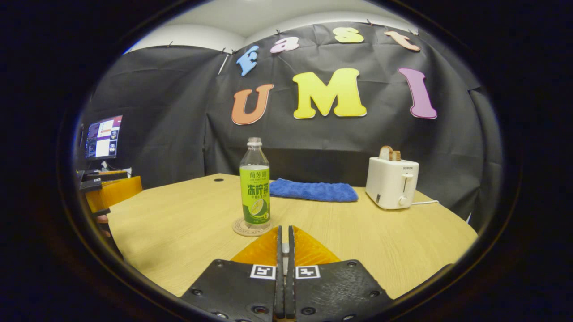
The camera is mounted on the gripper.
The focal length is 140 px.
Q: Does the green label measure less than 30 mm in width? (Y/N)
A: N
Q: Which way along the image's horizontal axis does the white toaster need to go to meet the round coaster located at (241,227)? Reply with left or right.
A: left
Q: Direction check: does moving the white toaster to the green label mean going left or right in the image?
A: left
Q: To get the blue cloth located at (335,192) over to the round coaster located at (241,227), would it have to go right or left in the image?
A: left
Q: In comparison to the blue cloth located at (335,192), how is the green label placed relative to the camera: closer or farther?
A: closer
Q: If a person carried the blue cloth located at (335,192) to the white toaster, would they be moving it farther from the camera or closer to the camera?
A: closer
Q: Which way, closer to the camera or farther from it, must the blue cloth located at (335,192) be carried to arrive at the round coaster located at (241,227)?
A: closer
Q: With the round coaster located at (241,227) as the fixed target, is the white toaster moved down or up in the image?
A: down
